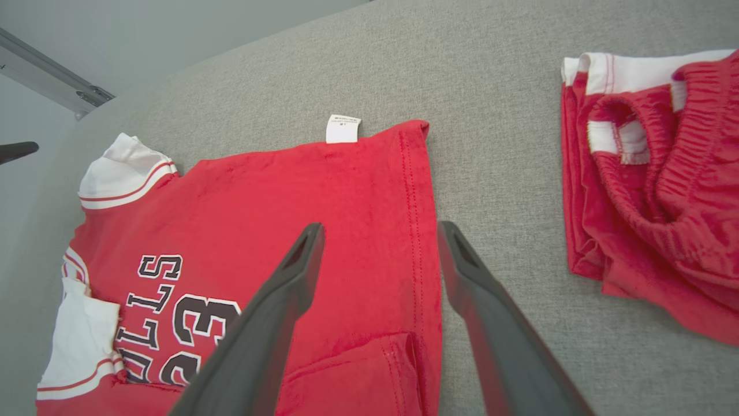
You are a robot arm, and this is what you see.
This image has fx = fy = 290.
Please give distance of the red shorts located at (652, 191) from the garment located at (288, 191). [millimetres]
232 millimetres
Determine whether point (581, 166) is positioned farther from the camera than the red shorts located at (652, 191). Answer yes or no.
yes
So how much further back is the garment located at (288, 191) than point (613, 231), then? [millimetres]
92 millimetres
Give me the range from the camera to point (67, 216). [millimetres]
379 millimetres
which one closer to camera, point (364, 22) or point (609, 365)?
point (609, 365)
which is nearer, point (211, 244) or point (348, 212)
point (348, 212)
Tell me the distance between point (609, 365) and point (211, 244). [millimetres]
289 millimetres
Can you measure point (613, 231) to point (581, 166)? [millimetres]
42 millimetres
